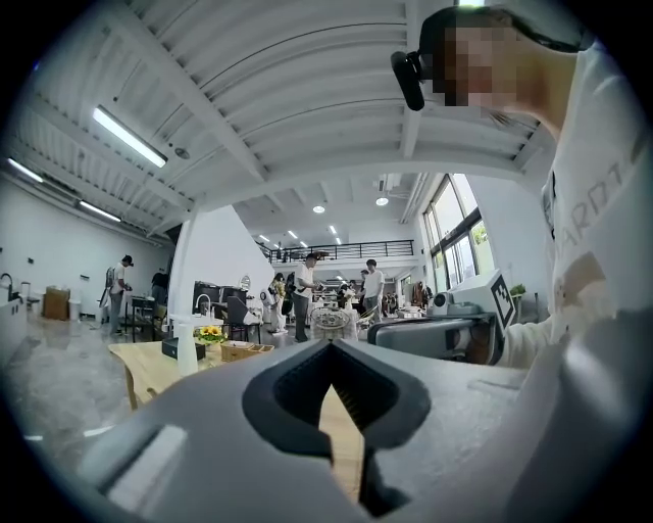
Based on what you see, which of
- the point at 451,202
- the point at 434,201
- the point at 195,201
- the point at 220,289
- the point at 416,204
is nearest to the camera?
the point at 195,201

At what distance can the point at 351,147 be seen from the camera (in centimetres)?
165.8

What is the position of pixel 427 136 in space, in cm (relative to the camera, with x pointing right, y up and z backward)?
(117.7, 150.7, -133.6)

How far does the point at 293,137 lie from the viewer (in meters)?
1.494

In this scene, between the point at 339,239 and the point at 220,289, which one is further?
the point at 339,239

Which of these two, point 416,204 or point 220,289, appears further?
point 416,204

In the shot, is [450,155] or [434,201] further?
[434,201]

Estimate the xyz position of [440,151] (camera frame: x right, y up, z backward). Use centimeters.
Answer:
(141.6, 140.4, -143.5)

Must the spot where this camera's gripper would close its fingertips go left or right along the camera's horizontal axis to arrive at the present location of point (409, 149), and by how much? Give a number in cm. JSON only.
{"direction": "right", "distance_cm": 90.5}

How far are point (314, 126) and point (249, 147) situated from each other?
34.46 inches

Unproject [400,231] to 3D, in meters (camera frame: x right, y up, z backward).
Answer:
(3.080, 1.336, -6.132)

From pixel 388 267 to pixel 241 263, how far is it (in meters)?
5.317

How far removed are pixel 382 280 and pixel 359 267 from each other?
3.319 m

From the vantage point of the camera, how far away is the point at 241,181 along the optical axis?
2071 millimetres

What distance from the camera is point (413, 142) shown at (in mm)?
1278

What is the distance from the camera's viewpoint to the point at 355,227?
6571 mm

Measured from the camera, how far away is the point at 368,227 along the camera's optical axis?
643.9 cm

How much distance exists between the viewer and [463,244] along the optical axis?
11.391ft

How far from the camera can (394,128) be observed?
1330mm

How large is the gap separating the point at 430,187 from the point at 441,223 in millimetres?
1313

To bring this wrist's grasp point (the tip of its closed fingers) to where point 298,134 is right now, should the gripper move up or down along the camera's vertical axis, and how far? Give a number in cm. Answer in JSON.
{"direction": "up", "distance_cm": 153.7}

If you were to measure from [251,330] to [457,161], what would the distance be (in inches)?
156.17

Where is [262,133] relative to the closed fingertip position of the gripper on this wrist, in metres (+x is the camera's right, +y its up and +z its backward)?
(-0.771, 1.567, -1.295)

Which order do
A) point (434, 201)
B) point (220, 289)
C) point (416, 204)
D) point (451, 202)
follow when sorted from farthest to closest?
point (416, 204)
point (434, 201)
point (451, 202)
point (220, 289)

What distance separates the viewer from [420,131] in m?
1.291

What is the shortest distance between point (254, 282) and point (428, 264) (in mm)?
6329

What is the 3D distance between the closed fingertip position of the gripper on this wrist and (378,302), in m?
2.937
